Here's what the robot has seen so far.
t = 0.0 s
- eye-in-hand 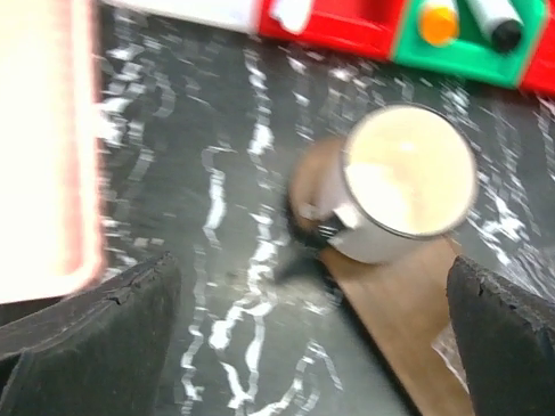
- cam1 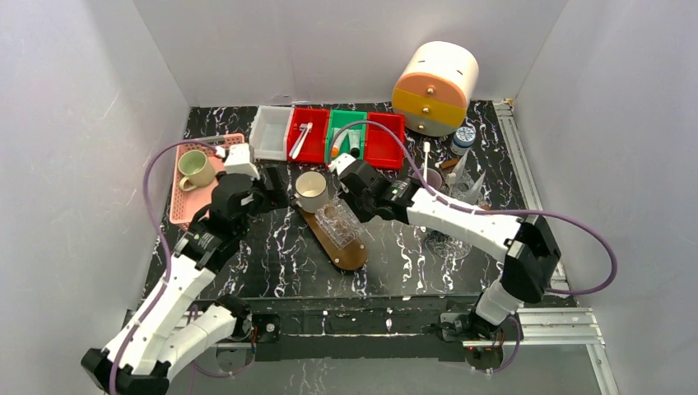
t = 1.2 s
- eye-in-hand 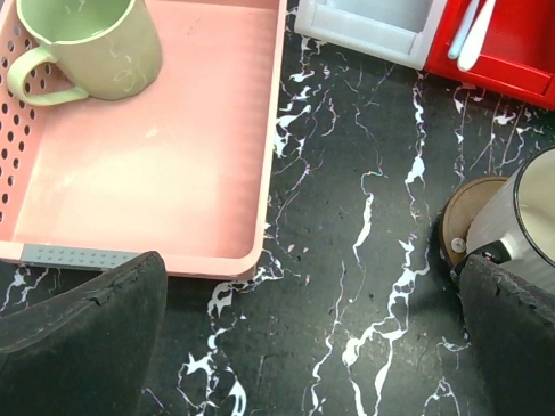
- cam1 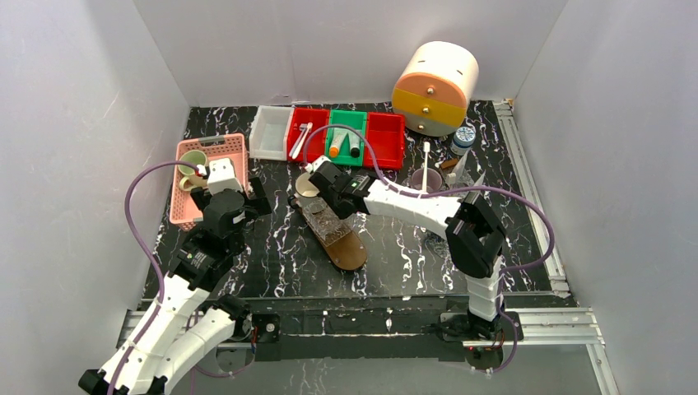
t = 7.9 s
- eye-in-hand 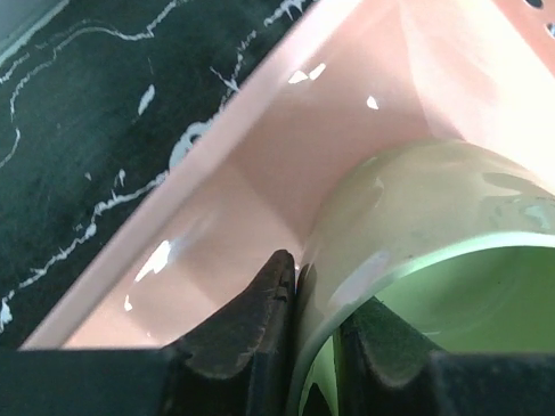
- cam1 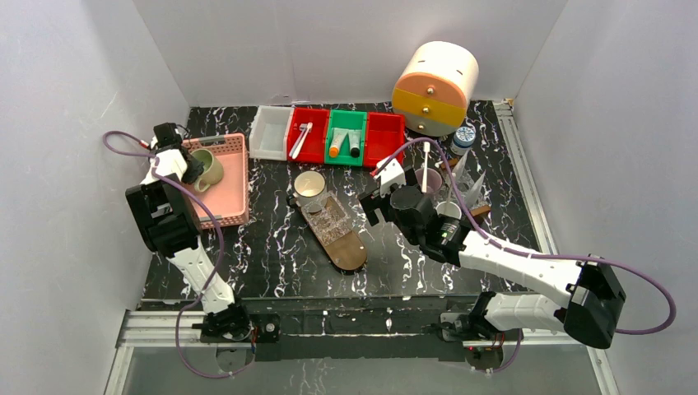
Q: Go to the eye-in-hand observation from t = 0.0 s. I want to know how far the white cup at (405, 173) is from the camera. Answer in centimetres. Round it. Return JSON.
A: {"result_cm": 29}
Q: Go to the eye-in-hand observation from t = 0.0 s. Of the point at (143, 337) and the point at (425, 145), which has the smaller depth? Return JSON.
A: {"result": "point at (143, 337)"}
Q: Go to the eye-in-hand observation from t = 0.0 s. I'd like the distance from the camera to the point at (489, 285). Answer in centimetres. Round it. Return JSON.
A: {"result_cm": 11}
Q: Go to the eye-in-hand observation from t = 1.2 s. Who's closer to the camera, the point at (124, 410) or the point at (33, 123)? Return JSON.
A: {"result": "point at (124, 410)"}
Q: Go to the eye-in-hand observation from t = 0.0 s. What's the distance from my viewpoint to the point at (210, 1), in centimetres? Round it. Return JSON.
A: {"result_cm": 40}
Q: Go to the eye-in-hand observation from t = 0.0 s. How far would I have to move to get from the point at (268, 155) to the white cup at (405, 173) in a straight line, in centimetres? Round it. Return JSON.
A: {"result_cm": 15}
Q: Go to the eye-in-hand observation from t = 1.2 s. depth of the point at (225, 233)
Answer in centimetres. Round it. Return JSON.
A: {"result_cm": 40}
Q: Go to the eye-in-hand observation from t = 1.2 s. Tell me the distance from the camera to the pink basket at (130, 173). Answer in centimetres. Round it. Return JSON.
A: {"result_cm": 42}
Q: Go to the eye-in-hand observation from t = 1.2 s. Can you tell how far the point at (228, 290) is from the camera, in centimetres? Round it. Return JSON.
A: {"result_cm": 38}
